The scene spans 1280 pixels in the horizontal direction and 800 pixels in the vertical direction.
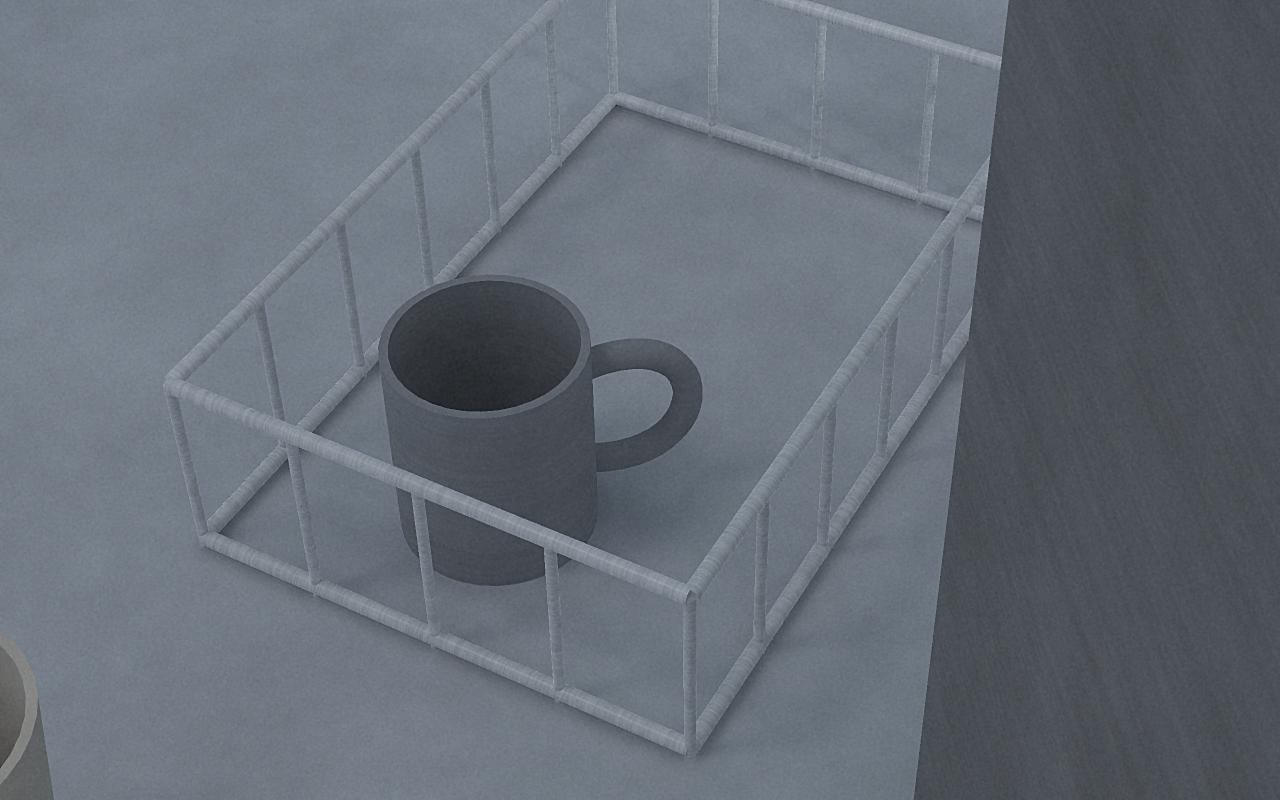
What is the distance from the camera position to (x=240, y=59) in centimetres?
93.1

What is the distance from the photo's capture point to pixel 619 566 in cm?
62.0

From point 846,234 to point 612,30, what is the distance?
0.129m

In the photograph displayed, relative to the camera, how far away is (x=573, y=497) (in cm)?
70.6

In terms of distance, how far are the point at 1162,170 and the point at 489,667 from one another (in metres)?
0.381

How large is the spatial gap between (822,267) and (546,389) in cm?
14.4

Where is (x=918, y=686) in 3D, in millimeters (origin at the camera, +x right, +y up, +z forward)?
(87, -89, 683)

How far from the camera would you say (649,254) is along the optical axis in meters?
0.835

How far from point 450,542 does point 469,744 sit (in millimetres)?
70

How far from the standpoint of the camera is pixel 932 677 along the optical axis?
1.876 ft

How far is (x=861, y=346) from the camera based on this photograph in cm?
68.3

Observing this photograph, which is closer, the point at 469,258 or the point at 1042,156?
the point at 1042,156

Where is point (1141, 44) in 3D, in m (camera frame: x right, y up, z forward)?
(0.081, 0.057, 0.354)

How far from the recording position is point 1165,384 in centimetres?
35.9

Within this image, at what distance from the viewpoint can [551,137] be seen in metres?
0.865

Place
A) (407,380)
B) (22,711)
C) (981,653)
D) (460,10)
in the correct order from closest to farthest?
(981,653) → (22,711) → (407,380) → (460,10)

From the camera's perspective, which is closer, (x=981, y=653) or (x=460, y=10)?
(x=981, y=653)
